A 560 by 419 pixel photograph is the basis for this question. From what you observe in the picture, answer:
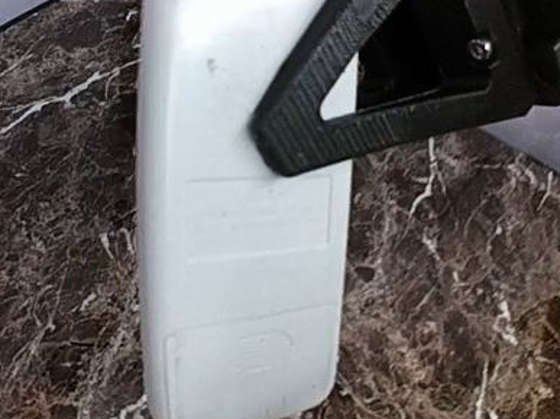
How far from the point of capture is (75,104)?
0.43 meters

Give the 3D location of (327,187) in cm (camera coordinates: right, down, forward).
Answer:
(1.2, -0.5, 12.1)

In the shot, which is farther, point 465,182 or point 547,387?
point 465,182

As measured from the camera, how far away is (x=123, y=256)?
0.35m

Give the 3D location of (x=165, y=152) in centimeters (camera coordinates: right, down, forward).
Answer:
(-2.3, -1.2, 10.0)

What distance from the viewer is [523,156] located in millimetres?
569

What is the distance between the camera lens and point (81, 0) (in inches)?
21.48

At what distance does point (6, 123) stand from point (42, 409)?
25.7 cm

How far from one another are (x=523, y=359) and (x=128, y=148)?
383mm

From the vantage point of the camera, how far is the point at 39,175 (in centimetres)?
37.0

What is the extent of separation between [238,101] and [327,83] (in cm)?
2.0

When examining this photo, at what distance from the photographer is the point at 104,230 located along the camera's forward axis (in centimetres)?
35.5

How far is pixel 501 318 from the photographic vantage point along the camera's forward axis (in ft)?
1.30

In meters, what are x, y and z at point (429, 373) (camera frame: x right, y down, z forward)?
(0.111, 0.123, 0.347)

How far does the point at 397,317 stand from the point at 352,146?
0.940 ft

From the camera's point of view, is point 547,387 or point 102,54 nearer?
point 547,387

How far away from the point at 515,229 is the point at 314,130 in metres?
0.44

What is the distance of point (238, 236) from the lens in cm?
11.1

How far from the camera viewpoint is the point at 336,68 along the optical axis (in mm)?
107

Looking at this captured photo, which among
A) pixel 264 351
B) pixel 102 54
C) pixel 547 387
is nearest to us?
pixel 264 351

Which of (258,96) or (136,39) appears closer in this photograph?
(258,96)

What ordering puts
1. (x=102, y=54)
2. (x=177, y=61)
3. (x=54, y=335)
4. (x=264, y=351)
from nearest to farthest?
(x=177, y=61) → (x=264, y=351) → (x=54, y=335) → (x=102, y=54)

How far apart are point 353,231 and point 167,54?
0.34m
